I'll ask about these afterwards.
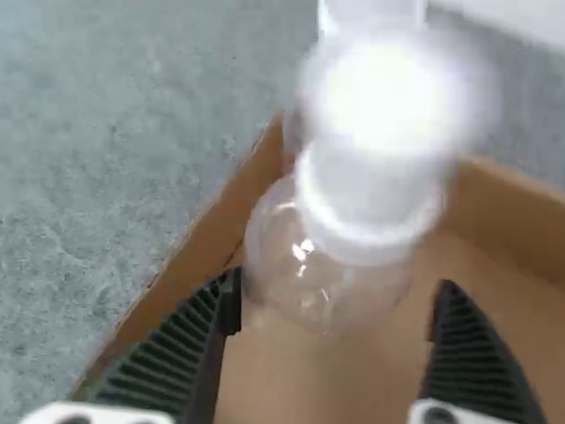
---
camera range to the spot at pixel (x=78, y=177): 9.1 in
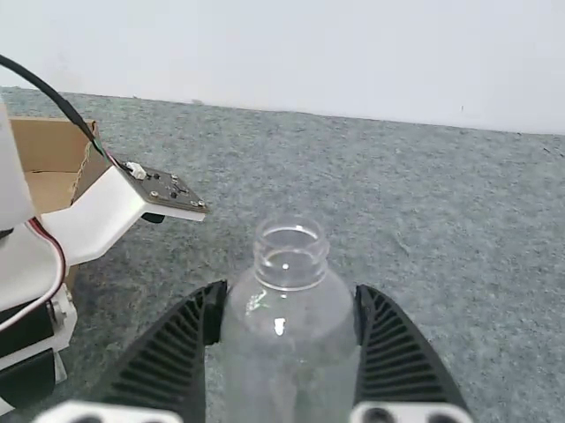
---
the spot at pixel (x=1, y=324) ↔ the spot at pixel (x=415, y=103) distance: 19.0 in
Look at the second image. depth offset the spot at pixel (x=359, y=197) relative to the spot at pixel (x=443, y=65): -3.3 in
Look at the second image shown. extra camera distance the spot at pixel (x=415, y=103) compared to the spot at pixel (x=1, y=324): 14.1 in
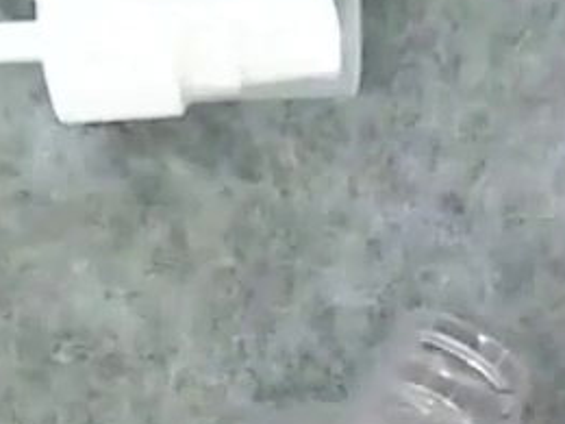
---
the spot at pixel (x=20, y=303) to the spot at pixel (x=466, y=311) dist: 2.9 in
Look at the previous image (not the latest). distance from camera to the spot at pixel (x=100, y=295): 10.7 in
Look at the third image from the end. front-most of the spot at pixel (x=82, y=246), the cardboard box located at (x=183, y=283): the cardboard box located at (x=183, y=283)
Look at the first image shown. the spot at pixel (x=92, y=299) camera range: 7.7 in
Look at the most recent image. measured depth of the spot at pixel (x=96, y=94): 5.6 in
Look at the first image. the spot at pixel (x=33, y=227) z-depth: 8.5 in
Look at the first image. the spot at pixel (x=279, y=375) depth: 7.0 in
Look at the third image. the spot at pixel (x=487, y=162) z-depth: 6.3 in
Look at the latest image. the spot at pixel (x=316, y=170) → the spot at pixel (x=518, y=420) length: 2.3 in
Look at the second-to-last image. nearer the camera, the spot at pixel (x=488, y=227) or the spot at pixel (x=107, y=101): the spot at pixel (x=488, y=227)
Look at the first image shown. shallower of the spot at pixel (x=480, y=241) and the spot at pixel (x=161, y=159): the spot at pixel (x=480, y=241)
